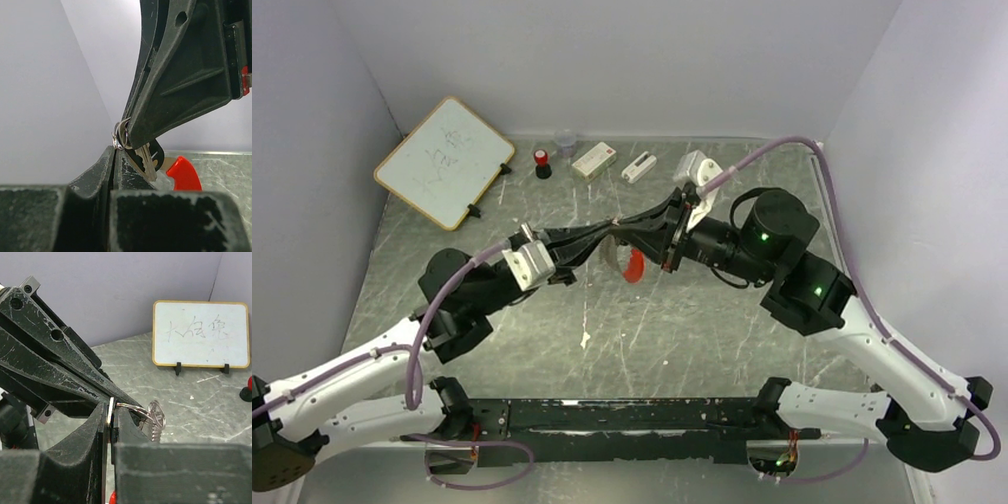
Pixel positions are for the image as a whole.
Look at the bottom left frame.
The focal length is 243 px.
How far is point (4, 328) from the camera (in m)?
0.164
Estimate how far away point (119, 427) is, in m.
0.106
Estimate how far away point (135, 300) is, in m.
0.815
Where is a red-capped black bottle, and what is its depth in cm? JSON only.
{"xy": [251, 387], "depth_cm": 65.1}
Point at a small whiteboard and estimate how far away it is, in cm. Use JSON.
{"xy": [201, 333], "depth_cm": 75.8}
